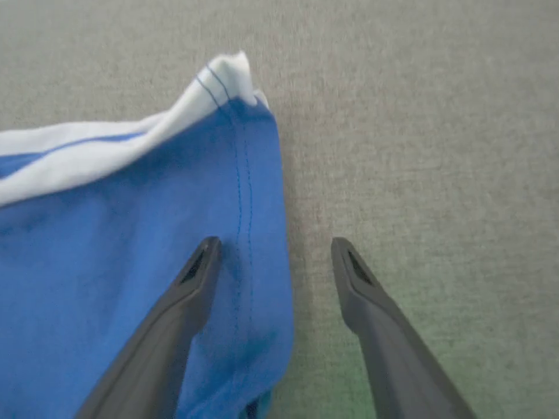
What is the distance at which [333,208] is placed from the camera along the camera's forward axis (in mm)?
114

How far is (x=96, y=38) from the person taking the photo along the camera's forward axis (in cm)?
18.2

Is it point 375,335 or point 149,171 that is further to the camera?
point 149,171

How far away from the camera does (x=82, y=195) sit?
0.411 feet

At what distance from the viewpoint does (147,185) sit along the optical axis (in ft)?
0.412

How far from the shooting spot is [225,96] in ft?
0.366

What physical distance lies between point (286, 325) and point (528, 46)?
17.2 cm

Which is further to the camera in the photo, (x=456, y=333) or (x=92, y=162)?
(x=92, y=162)

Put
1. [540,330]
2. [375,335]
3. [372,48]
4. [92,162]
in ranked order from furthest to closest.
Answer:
1. [372,48]
2. [92,162]
3. [540,330]
4. [375,335]

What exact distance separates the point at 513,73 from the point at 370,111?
70mm

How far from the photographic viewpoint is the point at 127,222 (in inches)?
4.75

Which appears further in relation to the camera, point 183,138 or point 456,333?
point 183,138

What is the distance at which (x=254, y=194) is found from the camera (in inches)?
4.56

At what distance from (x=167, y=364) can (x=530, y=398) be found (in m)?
0.109

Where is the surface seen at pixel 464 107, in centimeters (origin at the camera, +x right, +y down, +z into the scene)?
(8.0, -4.4, 12.4)

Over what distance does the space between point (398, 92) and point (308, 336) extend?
111mm

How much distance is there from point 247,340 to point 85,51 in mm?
200

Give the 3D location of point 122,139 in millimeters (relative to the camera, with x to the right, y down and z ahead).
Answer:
(-71, -31, 128)

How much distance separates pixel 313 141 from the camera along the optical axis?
0.413 feet

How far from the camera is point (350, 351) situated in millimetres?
98

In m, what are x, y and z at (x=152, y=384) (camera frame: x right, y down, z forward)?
(-0.026, 0.036, 0.057)

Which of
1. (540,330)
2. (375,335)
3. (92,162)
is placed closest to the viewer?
(375,335)

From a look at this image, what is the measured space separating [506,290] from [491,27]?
0.434 ft
